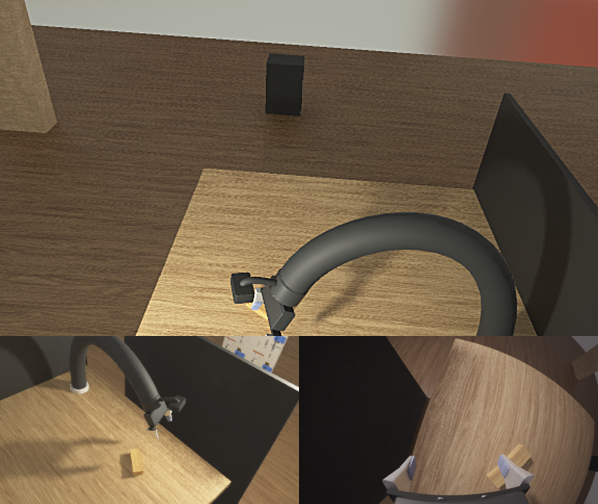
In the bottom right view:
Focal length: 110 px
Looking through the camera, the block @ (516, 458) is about 203 mm away.
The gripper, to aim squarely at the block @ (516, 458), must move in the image down.
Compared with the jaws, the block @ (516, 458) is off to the right.
